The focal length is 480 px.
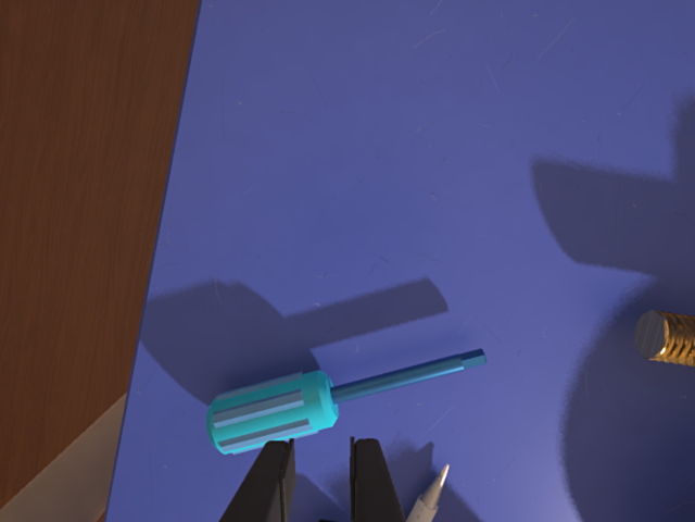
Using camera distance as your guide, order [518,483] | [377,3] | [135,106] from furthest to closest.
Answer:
1. [135,106]
2. [518,483]
3. [377,3]

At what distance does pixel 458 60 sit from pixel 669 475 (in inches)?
8.30

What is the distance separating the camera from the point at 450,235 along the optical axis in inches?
8.11

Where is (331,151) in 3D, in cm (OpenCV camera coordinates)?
(-0.7, -4.6, 20.1)

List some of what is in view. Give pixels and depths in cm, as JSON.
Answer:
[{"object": "screwdriver", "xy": [307, 402], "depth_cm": 19.5}]

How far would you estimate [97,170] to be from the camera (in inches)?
36.73

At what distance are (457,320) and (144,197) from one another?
867 mm

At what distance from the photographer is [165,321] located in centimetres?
21.5

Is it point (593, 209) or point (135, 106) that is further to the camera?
point (135, 106)

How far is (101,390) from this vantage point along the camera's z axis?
3.321 feet

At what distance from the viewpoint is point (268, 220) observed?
0.677 ft

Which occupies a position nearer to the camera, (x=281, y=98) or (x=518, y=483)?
(x=281, y=98)

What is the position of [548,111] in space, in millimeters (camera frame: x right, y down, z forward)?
(82, -61, 196)

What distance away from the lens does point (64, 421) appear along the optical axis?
102.6cm

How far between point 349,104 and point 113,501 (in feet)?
0.708

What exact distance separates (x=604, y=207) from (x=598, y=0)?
81 mm

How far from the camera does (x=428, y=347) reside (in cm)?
21.5

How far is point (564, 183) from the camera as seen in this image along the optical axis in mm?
201
